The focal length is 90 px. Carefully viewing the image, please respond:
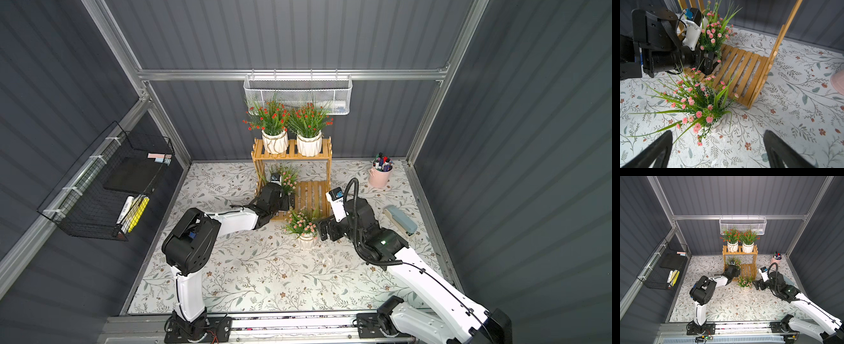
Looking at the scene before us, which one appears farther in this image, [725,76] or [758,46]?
[758,46]

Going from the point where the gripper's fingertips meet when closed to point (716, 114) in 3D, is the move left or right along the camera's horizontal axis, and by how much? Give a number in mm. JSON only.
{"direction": "left", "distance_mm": 20}

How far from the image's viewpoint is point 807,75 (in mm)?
390

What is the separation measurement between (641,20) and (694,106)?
0.166m

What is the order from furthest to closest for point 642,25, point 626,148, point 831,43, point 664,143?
point 831,43 → point 626,148 → point 642,25 → point 664,143

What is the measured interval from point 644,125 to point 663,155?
336 millimetres

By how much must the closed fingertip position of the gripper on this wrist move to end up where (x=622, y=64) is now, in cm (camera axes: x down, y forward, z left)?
(-8.1, 4.8, 18.2)

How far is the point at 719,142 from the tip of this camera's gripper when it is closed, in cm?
21.7

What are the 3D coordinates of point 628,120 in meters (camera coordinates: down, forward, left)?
(0.123, 0.297, 0.376)

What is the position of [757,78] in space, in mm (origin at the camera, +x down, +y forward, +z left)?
(-18, 361, -89)

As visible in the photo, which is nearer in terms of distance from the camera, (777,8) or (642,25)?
(642,25)

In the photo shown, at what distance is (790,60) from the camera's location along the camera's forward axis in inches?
16.84

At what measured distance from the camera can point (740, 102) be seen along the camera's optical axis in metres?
0.319

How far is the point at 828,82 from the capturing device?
376 millimetres

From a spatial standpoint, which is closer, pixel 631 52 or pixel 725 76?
pixel 631 52

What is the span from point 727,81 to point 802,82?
0.274m

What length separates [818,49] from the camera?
453mm

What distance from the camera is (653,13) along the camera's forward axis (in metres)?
0.142

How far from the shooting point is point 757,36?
1.644 ft

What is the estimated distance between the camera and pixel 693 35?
24.6cm

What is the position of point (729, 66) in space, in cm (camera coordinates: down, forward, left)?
(-6.6, 39.8, 1.4)

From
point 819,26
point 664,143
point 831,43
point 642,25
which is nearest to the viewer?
point 664,143

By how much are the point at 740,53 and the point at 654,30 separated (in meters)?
0.321

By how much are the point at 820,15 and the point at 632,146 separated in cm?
79.8

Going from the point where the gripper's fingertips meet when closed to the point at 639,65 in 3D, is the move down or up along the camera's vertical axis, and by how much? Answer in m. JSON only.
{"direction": "up", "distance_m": 0.082}

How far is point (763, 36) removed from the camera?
0.500 metres

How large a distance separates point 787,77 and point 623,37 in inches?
18.91
